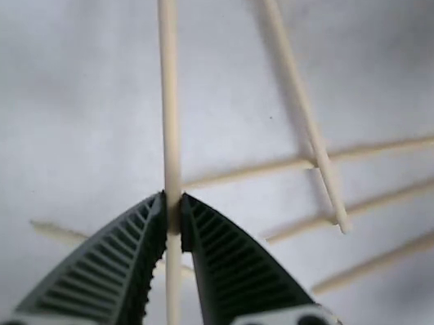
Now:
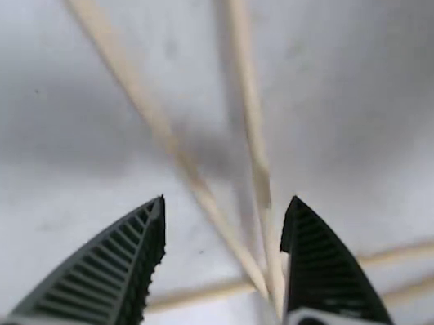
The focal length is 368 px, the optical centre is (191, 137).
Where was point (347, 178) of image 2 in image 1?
[403, 65]
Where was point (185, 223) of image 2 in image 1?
[253, 100]
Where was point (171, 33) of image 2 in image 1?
out of view
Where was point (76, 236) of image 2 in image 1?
[151, 104]
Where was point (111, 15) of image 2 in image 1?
out of view
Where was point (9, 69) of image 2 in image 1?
out of view
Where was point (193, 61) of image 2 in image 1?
out of view
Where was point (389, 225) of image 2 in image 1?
[429, 119]
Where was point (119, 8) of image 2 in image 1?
out of view
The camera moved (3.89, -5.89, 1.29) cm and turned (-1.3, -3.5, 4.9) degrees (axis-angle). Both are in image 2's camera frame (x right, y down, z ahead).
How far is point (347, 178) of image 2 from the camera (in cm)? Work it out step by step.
Match in image 1: (403, 65)
Lens distortion: small
With the camera's turn undone = (403, 65) rotated by (1.3, 3.5, -4.9) degrees = (428, 34)
Disparity in y = 34 - 178 = -144 px
Pixels from centre = 34 - 137 = -103 px
Depth = (focal length · move down - pixels from centre · move ahead) / disparity = (368 · (-5.89) - (-103) · 1.29) / (-144) = (-2167.52 - (-132.87)) / (-144) = -2034.65 / (-144) = 14.1 cm
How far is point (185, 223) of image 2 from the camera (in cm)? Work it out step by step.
Match in image 1: (253, 100)
Lens distortion: small
With the camera's turn undone = (253, 100) rotated by (1.3, 3.5, -4.9) degrees = (273, 85)
Disparity in y = 85 - 223 = -138 px
Pixels from centre = 85 - 137 = -52 px
Depth = (focal length · move down - pixels from centre · move ahead) / disparity = (368 · (-5.89) - (-52) · 1.29) / (-138) = (-2167.52 - (-67.08)) / (-138) = -2100.44 / (-138) = 15.2 cm
